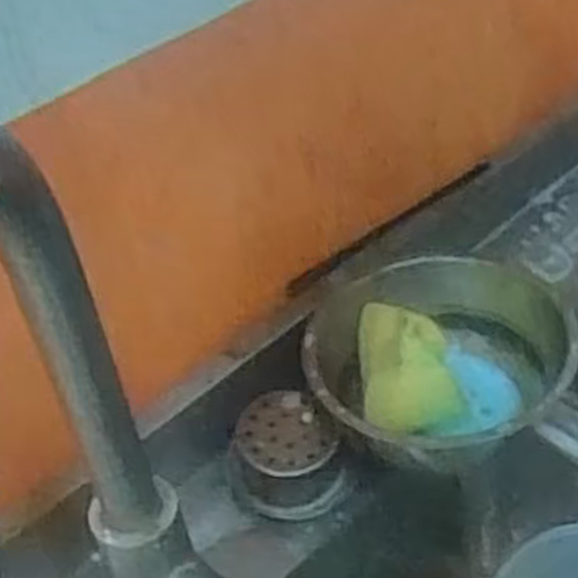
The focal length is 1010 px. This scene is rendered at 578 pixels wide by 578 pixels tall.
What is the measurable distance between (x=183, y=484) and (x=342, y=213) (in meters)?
0.208

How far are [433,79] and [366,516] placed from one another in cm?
29.7

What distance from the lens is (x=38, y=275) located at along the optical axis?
0.391 meters

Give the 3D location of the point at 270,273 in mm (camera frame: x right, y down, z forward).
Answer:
(-12, -10, 677)

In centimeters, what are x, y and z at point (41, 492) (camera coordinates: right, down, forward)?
(-13.9, 11.6, 58.7)

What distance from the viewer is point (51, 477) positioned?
58.6 cm

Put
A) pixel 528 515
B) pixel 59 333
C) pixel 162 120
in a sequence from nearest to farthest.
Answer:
pixel 59 333 → pixel 162 120 → pixel 528 515

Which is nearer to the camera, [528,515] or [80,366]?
[80,366]

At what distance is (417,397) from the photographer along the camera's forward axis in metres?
0.674

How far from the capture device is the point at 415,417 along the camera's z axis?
66.1 centimetres

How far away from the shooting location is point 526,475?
728mm

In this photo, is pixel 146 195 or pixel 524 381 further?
pixel 524 381

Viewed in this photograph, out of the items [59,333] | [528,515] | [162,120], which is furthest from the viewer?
[528,515]

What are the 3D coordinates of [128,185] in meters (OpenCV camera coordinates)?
(-0.087, -0.056, 0.578)

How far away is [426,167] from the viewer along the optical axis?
2.372 feet

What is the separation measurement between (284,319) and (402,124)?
0.154 meters

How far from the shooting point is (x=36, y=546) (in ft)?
1.937

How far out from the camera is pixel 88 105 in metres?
0.528

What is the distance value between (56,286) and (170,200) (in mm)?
208

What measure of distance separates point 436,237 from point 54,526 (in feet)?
1.107

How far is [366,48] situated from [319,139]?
63 mm

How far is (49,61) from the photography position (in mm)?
502

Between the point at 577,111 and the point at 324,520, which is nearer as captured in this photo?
the point at 324,520
